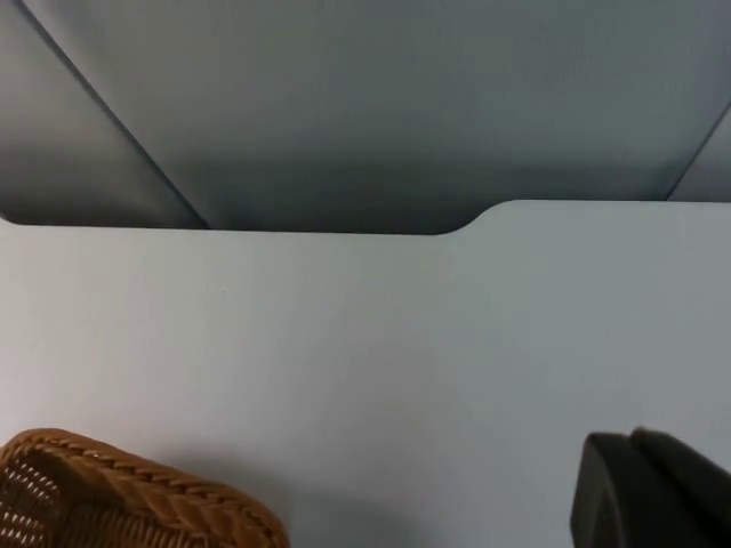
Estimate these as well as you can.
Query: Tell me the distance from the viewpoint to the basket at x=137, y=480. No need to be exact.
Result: 42 cm
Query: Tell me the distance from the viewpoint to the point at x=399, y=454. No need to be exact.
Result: 45 cm
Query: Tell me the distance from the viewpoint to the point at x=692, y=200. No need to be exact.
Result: 52 cm
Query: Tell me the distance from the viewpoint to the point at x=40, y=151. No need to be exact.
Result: 56 cm
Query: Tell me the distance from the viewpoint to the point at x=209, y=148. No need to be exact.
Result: 53 cm
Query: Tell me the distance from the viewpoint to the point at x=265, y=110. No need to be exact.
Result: 47 cm
